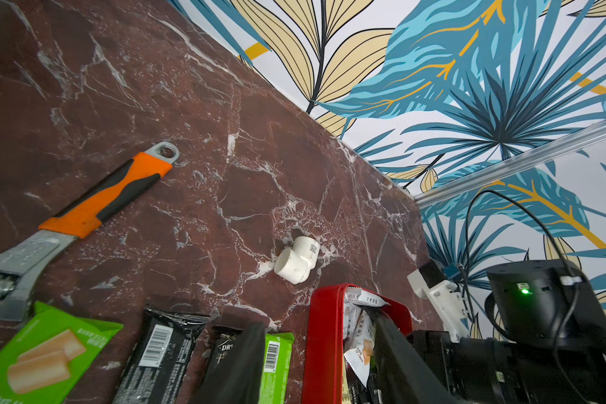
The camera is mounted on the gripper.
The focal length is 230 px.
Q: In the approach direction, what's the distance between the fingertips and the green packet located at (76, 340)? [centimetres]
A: 3.7 centimetres
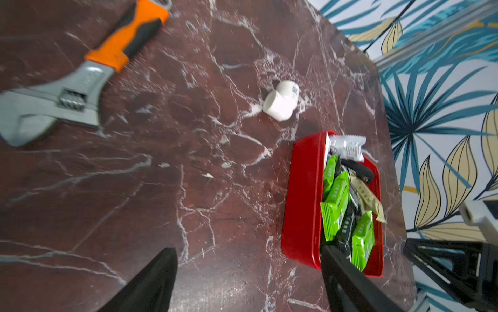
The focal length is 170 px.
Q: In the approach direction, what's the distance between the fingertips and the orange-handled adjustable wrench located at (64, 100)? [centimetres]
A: 8.2 centimetres
